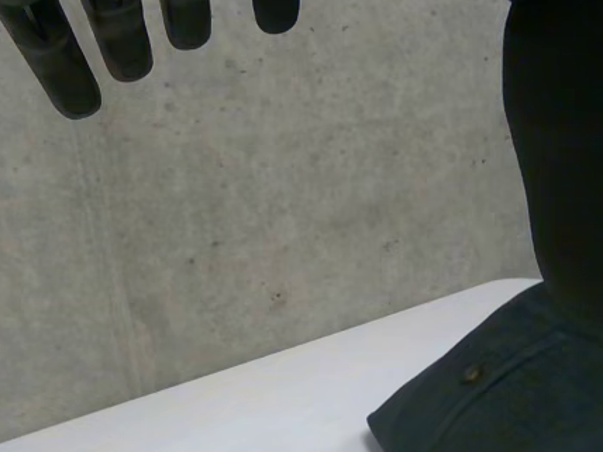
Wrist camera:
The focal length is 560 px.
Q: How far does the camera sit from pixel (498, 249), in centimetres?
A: Approximately 98.6 cm.
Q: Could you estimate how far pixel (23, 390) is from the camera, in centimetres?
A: Approximately 62.3 cm.
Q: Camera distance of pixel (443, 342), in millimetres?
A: Approximately 677 mm.
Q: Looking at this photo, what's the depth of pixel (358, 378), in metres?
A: Approximately 0.606 m.
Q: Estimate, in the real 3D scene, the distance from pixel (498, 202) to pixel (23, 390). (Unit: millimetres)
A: Approximately 796 mm.
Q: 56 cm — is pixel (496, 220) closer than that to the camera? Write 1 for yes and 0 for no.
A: 0
